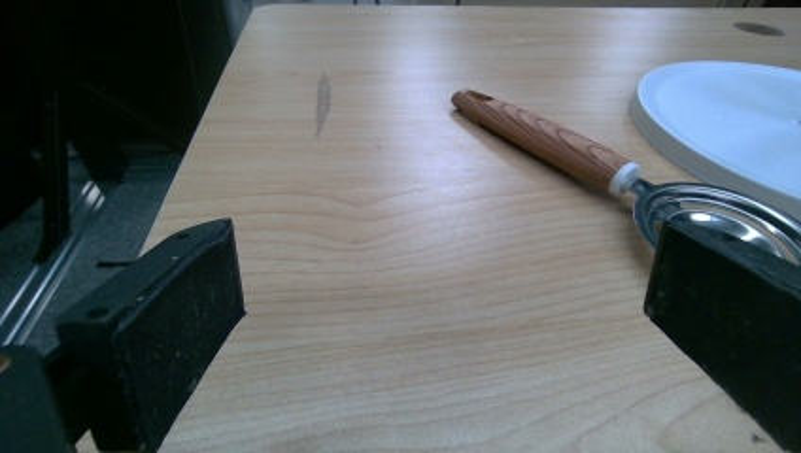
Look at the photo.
1. For someone standing behind the camera and looking the same way, is the wood-grain handle to their right or left?
right
2. If the hand sits mid-frame, which side of it, left or right, has less room to spare because of the wood-grain handle?
right
